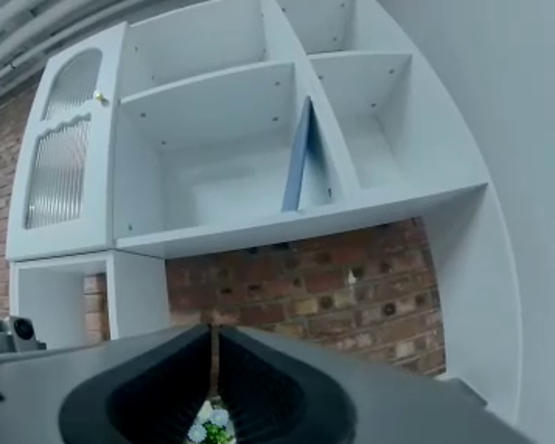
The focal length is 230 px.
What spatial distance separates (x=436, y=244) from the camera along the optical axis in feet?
1.872

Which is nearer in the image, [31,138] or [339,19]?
[31,138]

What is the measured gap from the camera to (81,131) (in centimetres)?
36.7

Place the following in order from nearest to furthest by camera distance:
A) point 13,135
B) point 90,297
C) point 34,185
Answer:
point 34,185, point 90,297, point 13,135

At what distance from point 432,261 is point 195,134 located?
0.766 meters

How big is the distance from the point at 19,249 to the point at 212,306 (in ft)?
1.612

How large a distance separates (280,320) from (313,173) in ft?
1.260

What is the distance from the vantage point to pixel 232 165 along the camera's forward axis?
632 millimetres

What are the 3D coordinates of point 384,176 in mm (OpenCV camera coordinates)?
(297, -122, 640)

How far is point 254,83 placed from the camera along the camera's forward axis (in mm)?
461

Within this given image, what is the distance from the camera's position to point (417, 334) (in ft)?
2.026

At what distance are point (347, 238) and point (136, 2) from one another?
147.1 centimetres

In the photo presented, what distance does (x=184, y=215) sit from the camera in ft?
1.964

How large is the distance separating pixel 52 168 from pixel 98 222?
0.718 feet

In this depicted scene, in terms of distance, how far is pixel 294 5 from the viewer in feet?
1.798

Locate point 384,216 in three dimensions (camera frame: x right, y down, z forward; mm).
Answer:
(228, -10, 500)

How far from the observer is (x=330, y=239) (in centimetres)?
65.8

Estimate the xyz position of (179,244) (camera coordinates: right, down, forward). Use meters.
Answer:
(-0.171, 0.041, 0.388)

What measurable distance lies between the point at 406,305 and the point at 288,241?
38.5cm

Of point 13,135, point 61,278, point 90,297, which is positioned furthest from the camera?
point 13,135

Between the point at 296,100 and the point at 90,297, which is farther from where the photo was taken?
the point at 90,297

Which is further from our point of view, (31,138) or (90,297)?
(90,297)

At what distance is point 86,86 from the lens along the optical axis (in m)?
0.400
